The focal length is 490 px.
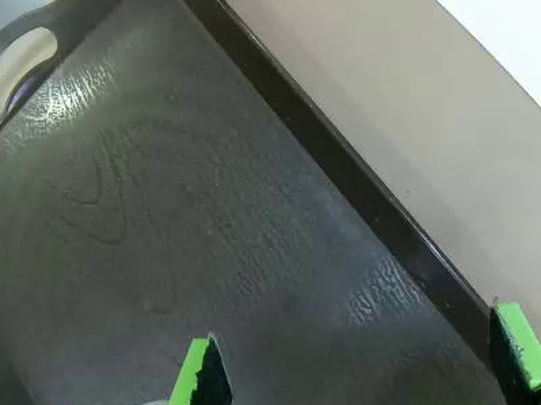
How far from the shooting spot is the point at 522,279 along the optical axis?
0.215 meters

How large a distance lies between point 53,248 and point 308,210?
6.46 inches

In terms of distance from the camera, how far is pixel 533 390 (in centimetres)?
8.7

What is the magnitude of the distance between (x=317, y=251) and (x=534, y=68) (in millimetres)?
148

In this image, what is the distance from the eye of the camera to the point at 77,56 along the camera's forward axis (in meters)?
0.298

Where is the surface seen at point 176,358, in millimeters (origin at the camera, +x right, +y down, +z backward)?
(-52, 86, -258)

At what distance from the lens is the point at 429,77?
237mm

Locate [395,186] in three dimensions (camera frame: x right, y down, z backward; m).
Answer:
(0.062, -0.008, -0.238)

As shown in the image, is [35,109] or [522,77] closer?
[522,77]

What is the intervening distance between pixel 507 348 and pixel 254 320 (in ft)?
0.523

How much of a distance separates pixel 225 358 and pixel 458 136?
16.6 centimetres

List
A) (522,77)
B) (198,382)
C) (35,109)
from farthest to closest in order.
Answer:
(35,109) > (522,77) > (198,382)

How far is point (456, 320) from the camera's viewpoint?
8.40 inches

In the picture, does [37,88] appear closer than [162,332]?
No

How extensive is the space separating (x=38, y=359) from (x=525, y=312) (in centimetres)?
28.9

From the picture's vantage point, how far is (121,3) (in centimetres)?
29.2

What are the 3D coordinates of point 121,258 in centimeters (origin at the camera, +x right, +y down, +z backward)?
(-8.6, 3.2, -27.3)

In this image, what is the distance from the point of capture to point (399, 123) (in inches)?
9.44

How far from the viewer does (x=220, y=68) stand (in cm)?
26.5

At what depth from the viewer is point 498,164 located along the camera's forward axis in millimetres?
224

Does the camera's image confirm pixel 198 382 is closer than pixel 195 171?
Yes

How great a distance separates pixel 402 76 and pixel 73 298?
22.9 cm

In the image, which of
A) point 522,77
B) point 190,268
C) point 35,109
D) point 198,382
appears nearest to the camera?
point 198,382
